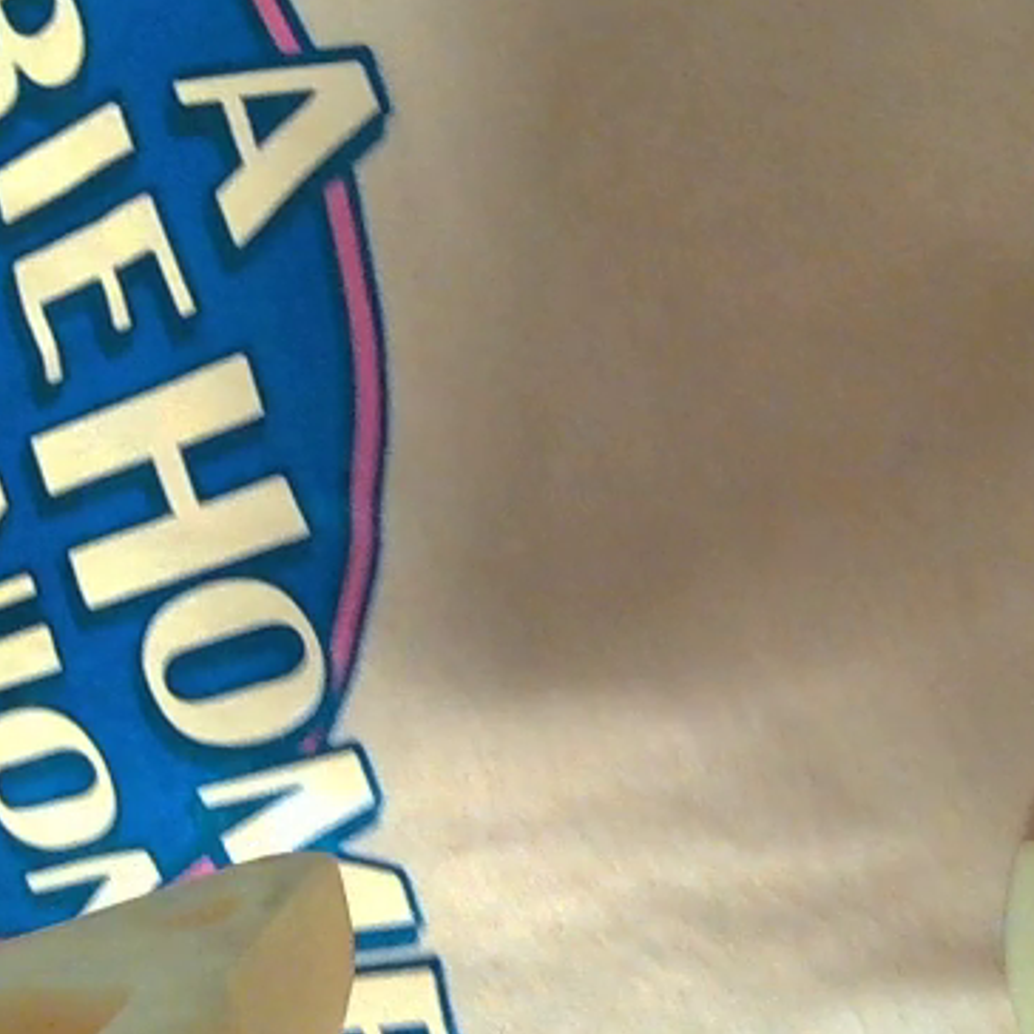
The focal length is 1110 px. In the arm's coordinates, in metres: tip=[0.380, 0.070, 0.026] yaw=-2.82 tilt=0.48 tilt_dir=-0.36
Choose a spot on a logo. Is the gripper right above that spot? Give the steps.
Logo: pixel (4, 421)
Where the gripper would land: (727, 833)
Offset right in the picture ~ -0.089 m
Offset up in the picture ~ 0.038 m
Picture right, in the arm's axes = (cos(yaw), sin(yaw)) = (cos(-2.82), sin(-2.82)) = (-0.949, -0.316)
Picture up, in the arm's axes = (-sin(yaw), cos(yaw)) = (0.316, -0.949)
Move = offset right * picture right + offset up * picture up = -0.089 * (-0.949, -0.316) + 0.038 * (0.316, -0.949) = (0.096, -0.008) m
Goal = tip + move = (0.380, 0.070) + (0.096, -0.008) = (0.476, 0.062) m
Length of the move = sqrt(0.096**2 + (-0.008)**2) = 0.096 m
Lined up (within 0.02 m)? 0.096 >= 0.02, so no
